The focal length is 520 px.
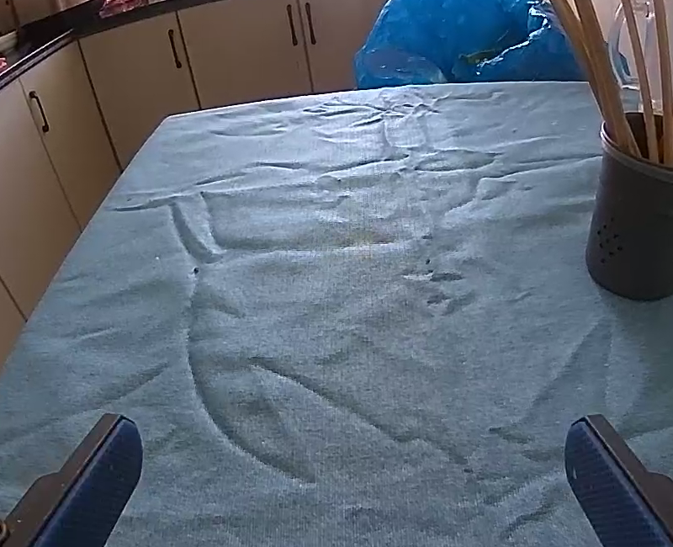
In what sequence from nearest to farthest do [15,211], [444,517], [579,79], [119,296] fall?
[444,517], [119,296], [579,79], [15,211]

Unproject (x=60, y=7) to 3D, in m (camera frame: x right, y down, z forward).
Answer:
(-0.864, -0.817, 1.283)

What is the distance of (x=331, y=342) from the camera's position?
30.7cm

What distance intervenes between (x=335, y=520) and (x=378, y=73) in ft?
2.327

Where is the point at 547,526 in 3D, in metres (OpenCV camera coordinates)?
(0.094, 0.114, 0.199)

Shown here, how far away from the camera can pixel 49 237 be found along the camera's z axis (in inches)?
50.03

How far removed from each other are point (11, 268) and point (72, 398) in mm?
1025

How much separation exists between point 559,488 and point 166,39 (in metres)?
1.595

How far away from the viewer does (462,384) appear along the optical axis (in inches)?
10.68

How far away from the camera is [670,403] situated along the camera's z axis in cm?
23.4

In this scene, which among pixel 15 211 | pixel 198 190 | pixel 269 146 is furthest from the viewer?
pixel 15 211

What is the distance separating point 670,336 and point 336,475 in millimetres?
216

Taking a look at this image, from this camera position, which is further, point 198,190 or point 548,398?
point 198,190

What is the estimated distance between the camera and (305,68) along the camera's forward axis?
1493 millimetres

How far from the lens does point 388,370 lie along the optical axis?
0.286 meters

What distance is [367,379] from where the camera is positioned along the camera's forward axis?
0.282 metres

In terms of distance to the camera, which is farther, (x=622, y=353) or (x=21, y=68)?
(x=21, y=68)

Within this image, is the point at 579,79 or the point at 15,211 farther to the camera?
the point at 15,211

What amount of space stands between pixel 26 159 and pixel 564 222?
130.2 cm

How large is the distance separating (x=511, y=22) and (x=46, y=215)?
123.3 cm

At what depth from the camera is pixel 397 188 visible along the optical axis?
1.428ft

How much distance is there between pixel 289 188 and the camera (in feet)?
1.485

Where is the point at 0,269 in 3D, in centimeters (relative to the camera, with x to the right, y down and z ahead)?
(-80.5, -0.8, 104.9)
